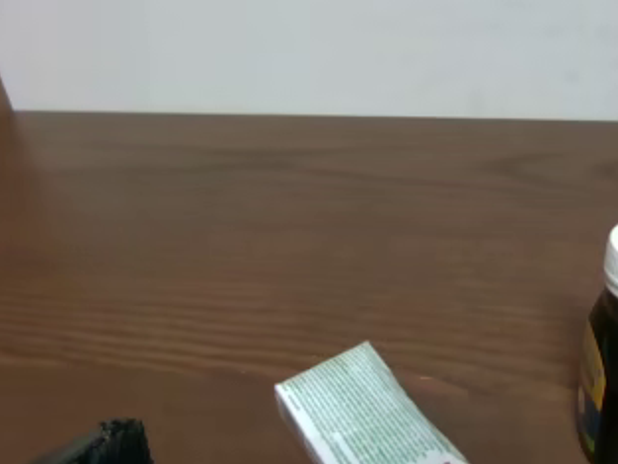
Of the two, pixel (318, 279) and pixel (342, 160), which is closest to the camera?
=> pixel (318, 279)
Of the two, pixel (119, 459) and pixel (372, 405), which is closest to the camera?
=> pixel (119, 459)
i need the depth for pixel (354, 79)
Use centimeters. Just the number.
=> 60.7
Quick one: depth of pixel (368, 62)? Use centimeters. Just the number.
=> 59.2
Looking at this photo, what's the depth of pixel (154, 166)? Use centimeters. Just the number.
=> 58.8
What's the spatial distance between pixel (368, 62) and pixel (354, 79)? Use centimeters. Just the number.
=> 2.3
